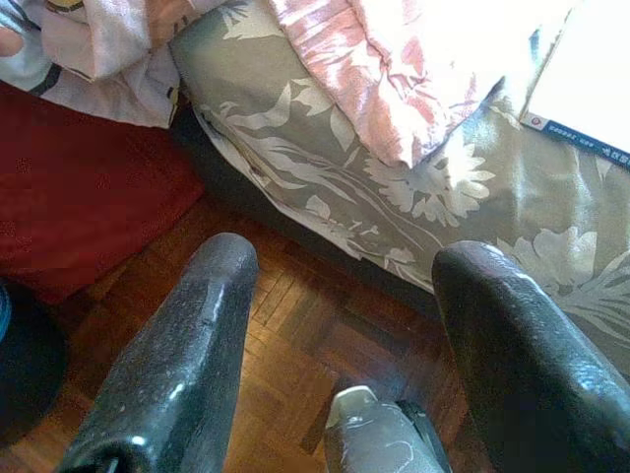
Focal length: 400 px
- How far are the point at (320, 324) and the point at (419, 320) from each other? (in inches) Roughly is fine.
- 7 inches
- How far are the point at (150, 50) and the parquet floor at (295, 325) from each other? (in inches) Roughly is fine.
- 19 inches
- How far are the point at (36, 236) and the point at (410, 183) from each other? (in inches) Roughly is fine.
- 21 inches
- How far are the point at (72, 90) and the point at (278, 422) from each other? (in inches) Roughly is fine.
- 21 inches
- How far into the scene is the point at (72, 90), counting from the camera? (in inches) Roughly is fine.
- 17 inches
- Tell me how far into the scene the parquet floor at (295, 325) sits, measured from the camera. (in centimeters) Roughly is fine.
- 69 centimeters
